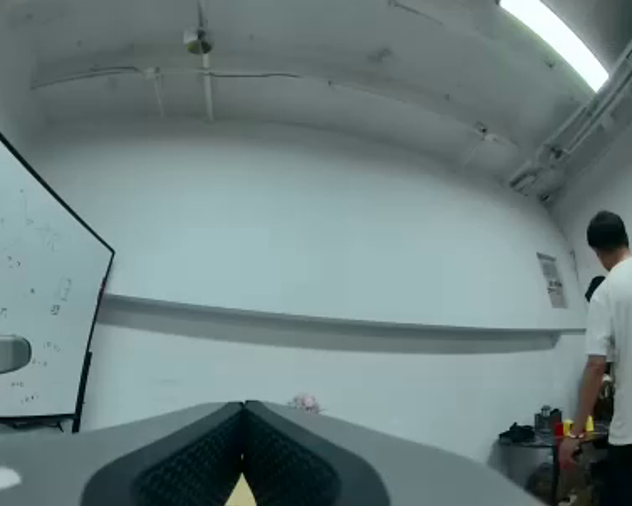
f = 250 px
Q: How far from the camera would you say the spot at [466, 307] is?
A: ~164.7 cm
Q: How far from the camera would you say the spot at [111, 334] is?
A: ~105.6 cm
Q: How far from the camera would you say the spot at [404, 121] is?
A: ~209.3 cm
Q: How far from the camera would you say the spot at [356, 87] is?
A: ~172.1 cm
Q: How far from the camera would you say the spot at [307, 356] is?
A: ~135.8 cm
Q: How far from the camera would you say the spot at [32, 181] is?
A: ~53.9 cm
